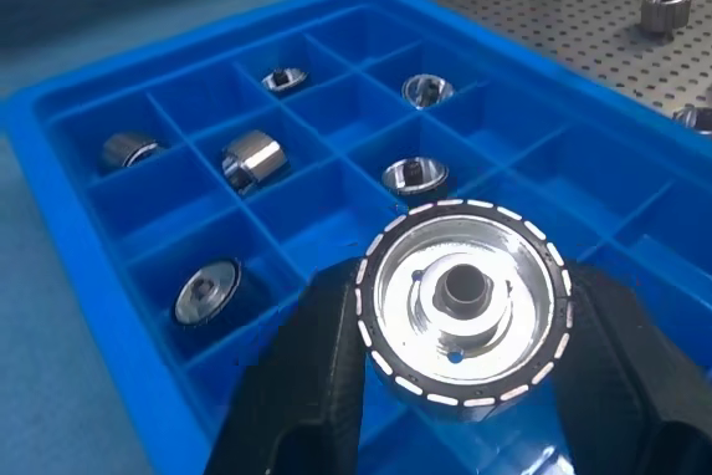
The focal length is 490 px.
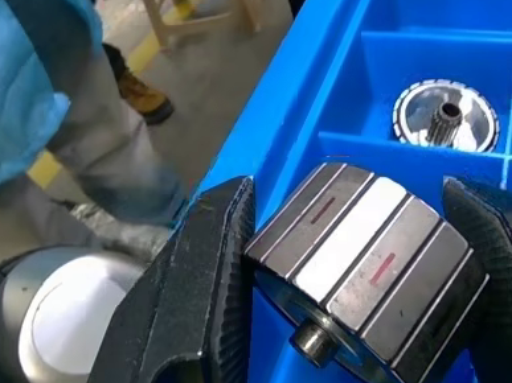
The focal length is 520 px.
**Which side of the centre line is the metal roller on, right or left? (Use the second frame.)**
right

